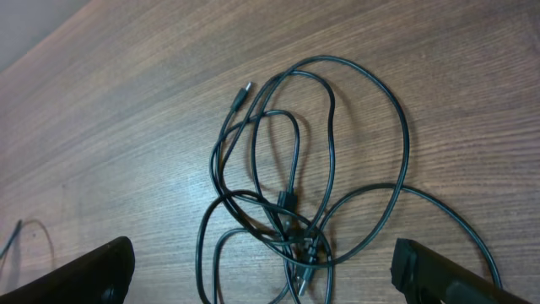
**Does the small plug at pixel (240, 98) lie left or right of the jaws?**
Going by the photo, left.

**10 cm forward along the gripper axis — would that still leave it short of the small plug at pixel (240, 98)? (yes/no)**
yes

